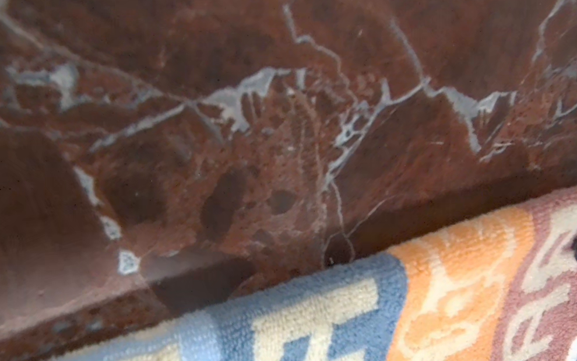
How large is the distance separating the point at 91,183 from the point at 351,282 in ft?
0.255

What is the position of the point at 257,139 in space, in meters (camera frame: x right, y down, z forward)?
(-0.009, -0.010, 0.105)

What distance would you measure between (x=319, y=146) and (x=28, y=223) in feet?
0.255

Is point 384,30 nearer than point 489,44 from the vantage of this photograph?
Yes

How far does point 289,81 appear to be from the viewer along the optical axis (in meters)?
0.107

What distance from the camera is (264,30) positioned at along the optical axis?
0.331ft

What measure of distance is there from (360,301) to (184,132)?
71mm

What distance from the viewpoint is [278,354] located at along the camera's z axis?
10.9cm

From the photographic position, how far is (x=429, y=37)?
13.2cm

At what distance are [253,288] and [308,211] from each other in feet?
0.088

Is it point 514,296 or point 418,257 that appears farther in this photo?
point 514,296

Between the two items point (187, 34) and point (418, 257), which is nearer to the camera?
point (187, 34)

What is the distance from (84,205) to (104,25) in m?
0.036

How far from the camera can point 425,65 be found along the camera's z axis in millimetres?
133

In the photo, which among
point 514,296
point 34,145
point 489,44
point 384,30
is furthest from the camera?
point 514,296

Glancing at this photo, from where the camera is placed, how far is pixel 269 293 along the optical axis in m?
0.110

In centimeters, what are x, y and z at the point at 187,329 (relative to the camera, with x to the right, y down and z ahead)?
(-2.6, 3.6, 9.5)

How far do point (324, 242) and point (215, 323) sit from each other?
4.4cm

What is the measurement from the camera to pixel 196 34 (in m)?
0.091

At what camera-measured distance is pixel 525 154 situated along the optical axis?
174mm

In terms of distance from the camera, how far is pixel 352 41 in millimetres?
116

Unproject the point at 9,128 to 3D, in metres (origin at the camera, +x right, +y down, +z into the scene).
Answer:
(-0.056, -0.010, 0.072)

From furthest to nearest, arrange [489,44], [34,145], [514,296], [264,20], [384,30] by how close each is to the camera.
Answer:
1. [514,296]
2. [489,44]
3. [384,30]
4. [264,20]
5. [34,145]
